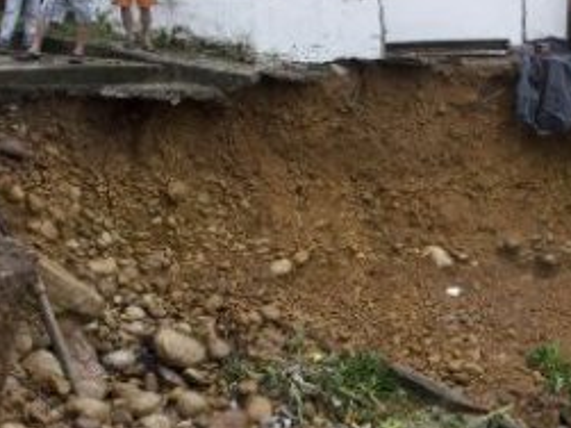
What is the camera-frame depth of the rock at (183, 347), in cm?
904.7
